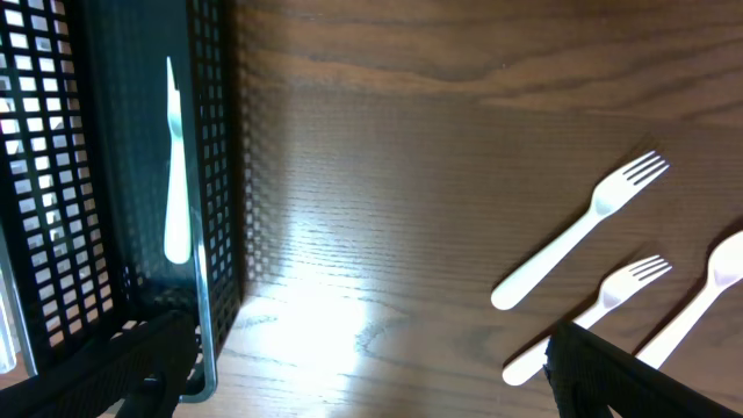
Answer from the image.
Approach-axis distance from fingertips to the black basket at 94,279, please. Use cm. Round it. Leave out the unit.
17
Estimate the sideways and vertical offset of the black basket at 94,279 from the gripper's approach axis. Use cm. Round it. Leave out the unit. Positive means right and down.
-21, 10
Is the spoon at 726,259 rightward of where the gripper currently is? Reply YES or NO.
YES.
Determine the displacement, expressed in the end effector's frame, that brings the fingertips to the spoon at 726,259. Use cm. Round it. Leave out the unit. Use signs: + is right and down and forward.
28, 9, 18
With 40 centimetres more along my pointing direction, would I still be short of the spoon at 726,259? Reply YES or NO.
NO.
